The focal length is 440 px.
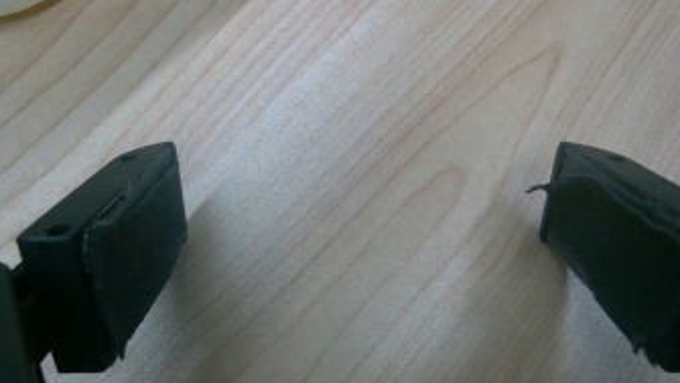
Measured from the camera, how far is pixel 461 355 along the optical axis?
0.301 ft

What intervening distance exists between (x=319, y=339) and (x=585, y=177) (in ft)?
0.195

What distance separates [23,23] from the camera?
0.400 feet

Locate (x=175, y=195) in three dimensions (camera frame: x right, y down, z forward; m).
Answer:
(-0.032, 0.001, 0.085)

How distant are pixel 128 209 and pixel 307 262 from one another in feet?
0.138

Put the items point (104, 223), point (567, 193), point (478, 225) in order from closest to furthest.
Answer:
point (104, 223) < point (567, 193) < point (478, 225)

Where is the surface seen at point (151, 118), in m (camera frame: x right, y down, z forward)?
(-0.049, -0.019, 0.111)

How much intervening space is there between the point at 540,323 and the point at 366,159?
0.172ft

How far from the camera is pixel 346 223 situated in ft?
0.334

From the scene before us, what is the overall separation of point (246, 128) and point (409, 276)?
54 millimetres

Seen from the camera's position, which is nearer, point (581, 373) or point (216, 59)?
point (581, 373)

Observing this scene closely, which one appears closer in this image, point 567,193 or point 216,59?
point 567,193

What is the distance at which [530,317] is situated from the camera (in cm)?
9.5

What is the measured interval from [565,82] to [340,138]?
6.3 cm

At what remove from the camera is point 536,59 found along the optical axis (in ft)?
0.394

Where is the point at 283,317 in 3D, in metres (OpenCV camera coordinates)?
(-0.012, 0.027, 0.094)

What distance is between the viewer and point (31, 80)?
0.115m

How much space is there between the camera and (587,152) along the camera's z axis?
0.081m

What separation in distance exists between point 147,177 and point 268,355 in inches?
1.72

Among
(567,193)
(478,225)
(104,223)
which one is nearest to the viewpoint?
(104,223)

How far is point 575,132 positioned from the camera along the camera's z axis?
0.112 metres

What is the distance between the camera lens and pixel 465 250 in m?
0.100

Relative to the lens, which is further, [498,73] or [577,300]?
[498,73]
